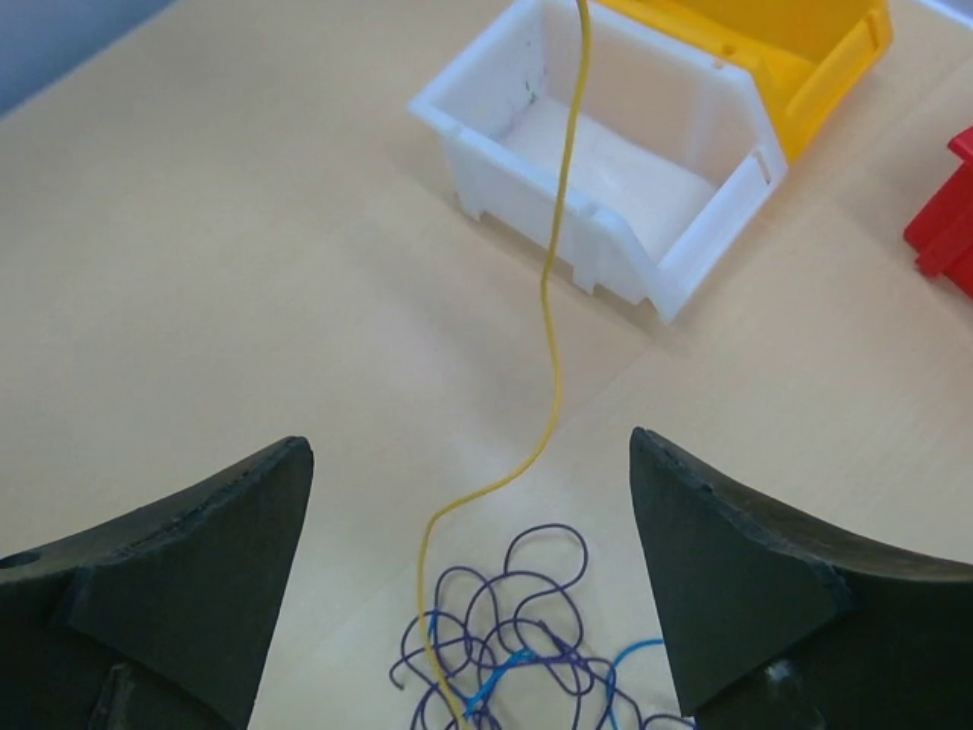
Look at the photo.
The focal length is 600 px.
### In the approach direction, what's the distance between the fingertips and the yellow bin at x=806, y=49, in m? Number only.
0.332

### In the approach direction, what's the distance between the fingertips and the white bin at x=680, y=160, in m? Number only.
0.264

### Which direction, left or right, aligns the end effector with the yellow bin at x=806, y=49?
right

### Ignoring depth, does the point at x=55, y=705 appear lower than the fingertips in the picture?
yes

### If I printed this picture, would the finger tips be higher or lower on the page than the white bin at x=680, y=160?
lower

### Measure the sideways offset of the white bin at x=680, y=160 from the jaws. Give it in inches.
right by 5.0

